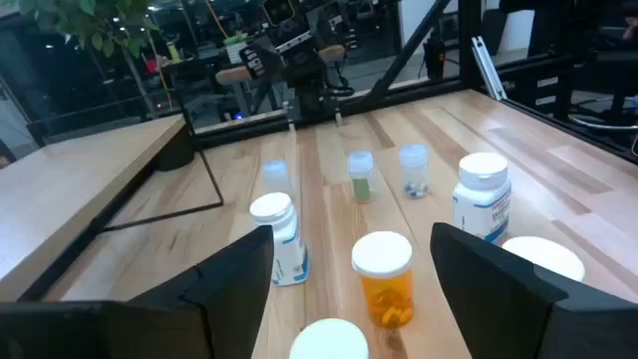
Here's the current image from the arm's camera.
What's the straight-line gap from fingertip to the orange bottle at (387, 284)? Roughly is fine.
The gap is 0.14 m.
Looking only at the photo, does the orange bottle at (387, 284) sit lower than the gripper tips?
Yes.
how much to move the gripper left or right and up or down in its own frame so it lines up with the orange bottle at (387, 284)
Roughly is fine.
It's 0.04 m right and 0.09 m down.
